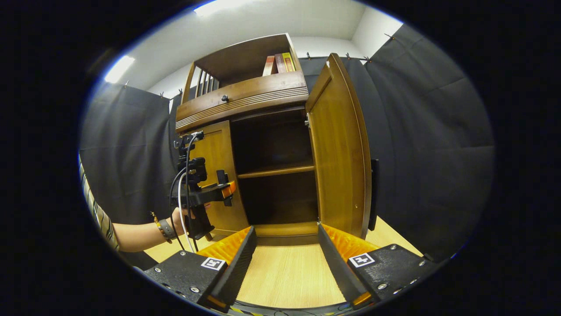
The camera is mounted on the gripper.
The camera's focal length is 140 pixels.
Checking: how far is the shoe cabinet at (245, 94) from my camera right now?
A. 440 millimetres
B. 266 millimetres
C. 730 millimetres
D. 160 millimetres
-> A. 440 millimetres
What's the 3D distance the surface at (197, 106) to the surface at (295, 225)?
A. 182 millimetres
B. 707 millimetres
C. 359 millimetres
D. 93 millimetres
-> B. 707 millimetres
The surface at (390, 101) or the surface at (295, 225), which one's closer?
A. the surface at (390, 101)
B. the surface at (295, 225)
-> B. the surface at (295, 225)
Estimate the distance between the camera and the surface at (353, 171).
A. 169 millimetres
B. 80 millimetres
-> A. 169 millimetres
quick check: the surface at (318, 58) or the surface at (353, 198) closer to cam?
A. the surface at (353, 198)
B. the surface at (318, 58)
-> A. the surface at (353, 198)
